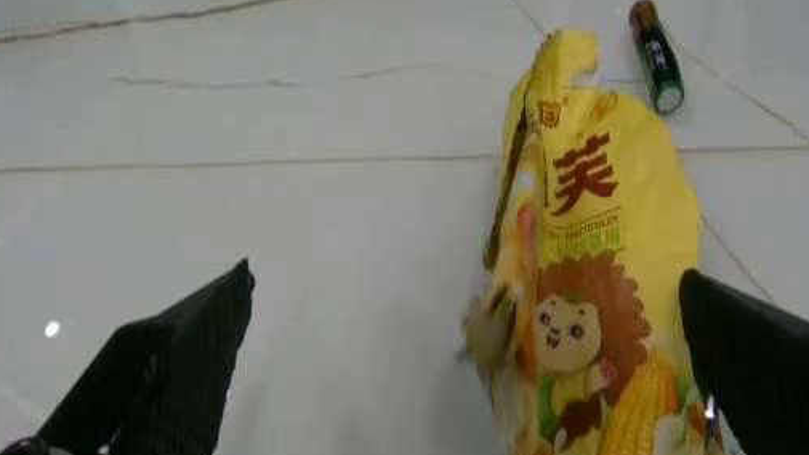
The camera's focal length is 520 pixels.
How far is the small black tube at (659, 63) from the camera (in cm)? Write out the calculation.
Actual size ≈ 4.0 cm
Edges: (642, 1), (672, 111)
Apparent size = √((672 - 642)² + (111 - 1)²) = 114 px
Distance from the camera = focal length · actual size / apparent size = 520 · 4.0 / 114 = 18.2 cm
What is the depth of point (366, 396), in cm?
15.0
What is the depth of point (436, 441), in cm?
13.9
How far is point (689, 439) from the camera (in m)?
0.108
